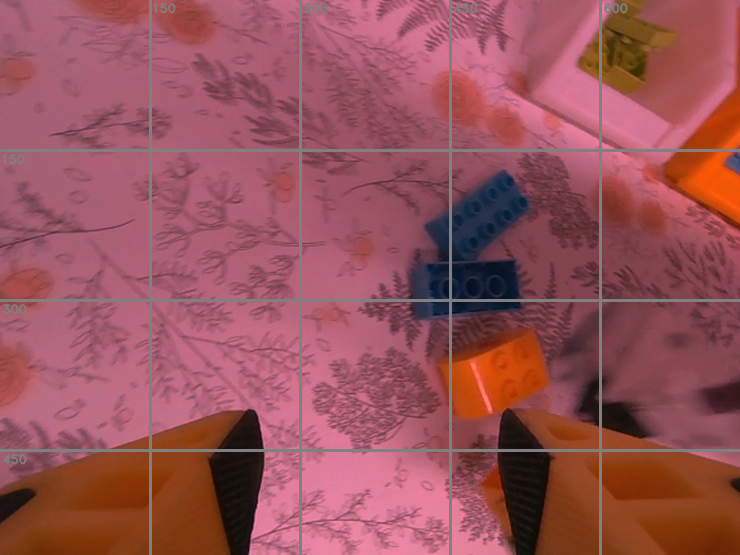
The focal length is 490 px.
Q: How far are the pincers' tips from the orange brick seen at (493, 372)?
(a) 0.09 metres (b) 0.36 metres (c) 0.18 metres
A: (c)
